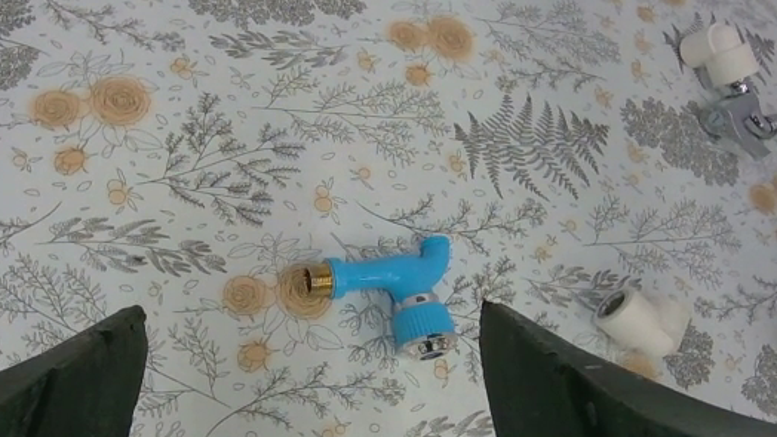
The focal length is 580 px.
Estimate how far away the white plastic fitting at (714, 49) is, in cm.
55.0
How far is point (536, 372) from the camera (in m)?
0.11
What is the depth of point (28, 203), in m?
0.36
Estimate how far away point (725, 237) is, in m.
0.51
